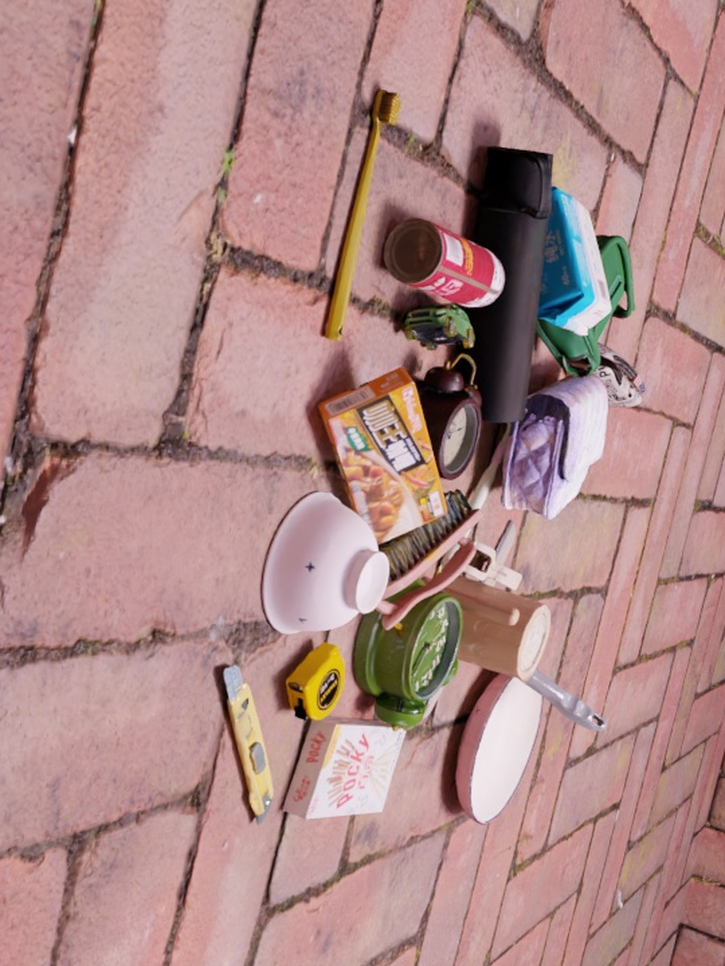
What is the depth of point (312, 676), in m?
1.006
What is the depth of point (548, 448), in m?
1.267
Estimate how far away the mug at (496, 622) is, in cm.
122.8
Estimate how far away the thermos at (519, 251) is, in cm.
111.3
